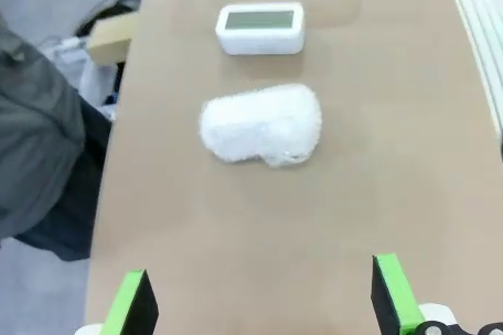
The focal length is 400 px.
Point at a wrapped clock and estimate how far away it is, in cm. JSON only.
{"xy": [263, 123], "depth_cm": 49.3}
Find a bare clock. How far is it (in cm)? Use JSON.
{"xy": [260, 26], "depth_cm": 60.0}
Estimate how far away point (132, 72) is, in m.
0.672
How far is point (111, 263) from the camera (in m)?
0.539
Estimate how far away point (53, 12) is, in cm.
227.5
